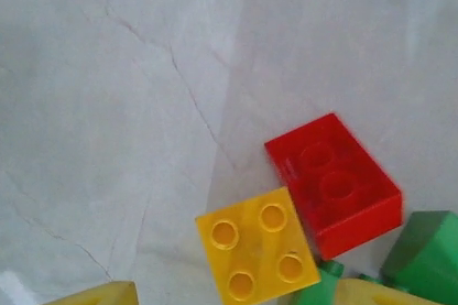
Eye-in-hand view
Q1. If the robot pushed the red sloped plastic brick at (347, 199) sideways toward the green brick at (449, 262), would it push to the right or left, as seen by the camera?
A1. right

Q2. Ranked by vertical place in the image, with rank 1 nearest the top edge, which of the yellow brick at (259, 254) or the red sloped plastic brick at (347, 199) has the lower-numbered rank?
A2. the red sloped plastic brick

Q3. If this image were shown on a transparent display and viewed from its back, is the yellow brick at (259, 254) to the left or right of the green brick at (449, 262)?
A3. right

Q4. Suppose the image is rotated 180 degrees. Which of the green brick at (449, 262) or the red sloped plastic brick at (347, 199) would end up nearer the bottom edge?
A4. the red sloped plastic brick

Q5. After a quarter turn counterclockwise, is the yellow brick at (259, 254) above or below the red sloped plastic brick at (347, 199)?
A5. below

